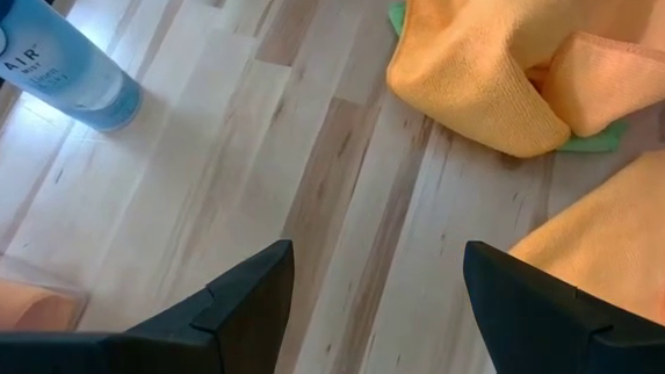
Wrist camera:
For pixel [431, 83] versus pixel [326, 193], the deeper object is pixel [326, 193].
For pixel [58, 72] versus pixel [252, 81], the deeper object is pixel [252, 81].
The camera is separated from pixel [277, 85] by 33.6 cm.
